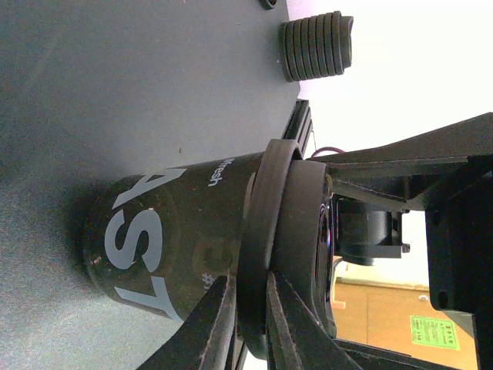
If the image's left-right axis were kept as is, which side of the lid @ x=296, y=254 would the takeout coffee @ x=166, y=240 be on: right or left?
Left.

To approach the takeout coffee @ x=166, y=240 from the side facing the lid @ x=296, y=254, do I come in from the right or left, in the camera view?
Right.

